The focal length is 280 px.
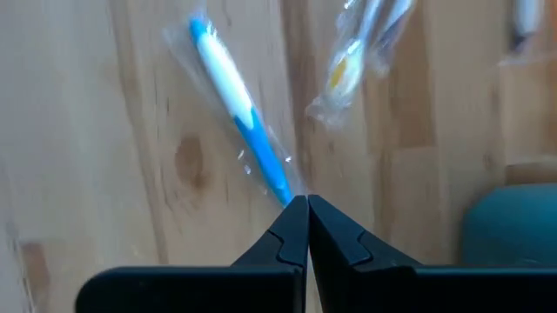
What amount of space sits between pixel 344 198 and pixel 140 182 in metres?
0.126

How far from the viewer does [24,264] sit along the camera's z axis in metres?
0.172

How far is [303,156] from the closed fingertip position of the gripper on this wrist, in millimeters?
66

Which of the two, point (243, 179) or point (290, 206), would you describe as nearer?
point (290, 206)

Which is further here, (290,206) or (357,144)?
(357,144)

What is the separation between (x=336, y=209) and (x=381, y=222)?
0.344ft

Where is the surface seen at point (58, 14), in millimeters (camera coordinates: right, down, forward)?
(-129, -81, 160)

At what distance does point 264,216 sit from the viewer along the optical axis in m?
0.175

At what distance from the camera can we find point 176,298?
1.38 inches

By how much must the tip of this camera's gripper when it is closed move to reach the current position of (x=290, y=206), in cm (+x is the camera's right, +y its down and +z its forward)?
(-0.9, -0.2, -1.7)

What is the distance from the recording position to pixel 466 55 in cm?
17.2

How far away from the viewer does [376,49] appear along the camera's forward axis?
166 mm

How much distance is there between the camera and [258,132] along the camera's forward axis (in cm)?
16.7

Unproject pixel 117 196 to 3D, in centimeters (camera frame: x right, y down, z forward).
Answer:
(-10.1, 2.4, 17.0)

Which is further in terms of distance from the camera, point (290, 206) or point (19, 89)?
point (19, 89)

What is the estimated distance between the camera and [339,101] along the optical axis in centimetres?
17.0

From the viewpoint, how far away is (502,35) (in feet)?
0.563

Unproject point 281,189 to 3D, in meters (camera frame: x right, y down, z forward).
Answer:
(-0.002, 0.021, 0.172)

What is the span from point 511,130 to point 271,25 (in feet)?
0.538

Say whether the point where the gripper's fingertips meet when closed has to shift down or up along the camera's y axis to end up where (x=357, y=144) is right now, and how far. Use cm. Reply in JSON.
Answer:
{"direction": "up", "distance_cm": 2.6}

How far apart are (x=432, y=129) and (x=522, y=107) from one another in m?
0.060

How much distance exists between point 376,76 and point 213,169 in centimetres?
11.4

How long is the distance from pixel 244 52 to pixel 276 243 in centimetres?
13.1

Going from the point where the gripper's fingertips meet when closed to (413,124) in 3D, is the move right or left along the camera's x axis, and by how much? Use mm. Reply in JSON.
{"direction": "right", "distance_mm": 70}

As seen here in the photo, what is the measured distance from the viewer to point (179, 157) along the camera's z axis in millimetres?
170
